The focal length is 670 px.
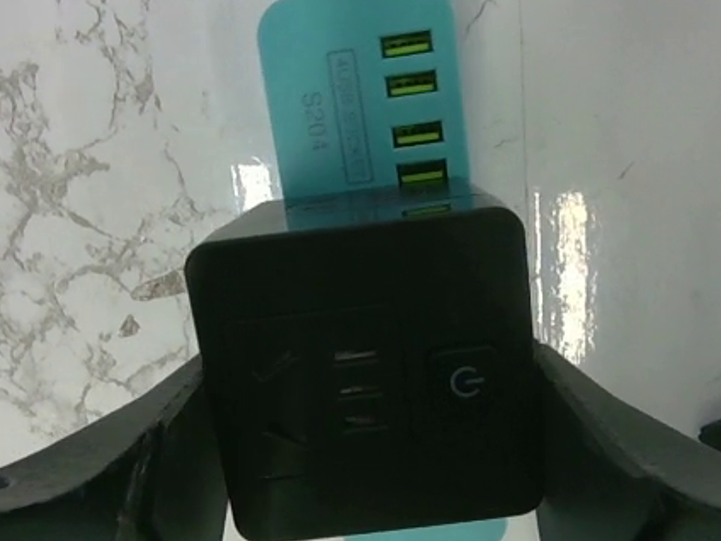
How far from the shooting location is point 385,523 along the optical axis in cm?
12.2

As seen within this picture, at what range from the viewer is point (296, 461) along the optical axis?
0.393ft

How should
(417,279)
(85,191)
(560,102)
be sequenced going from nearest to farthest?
1. (417,279)
2. (560,102)
3. (85,191)

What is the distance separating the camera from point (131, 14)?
0.196 m

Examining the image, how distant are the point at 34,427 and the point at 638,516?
0.214 metres

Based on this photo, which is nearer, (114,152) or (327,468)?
(327,468)

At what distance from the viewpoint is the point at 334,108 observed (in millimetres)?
165

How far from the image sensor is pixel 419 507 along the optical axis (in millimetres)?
121

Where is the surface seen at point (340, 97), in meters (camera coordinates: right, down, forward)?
(-0.005, -0.042, 0.165)

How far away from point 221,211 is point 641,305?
132mm

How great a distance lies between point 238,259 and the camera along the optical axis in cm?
11.4

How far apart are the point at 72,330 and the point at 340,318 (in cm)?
14.2

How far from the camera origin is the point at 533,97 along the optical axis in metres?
0.190

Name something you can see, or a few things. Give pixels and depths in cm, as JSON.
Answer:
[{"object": "teal power strip", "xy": [349, 91], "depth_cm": 16.4}, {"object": "black plug", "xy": [366, 361], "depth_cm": 11.6}]

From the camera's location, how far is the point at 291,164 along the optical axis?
0.169 m

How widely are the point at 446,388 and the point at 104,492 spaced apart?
59 mm

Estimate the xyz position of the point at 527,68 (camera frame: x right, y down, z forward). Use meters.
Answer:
(0.048, -0.057, 0.188)

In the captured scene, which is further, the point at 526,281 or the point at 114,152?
the point at 114,152
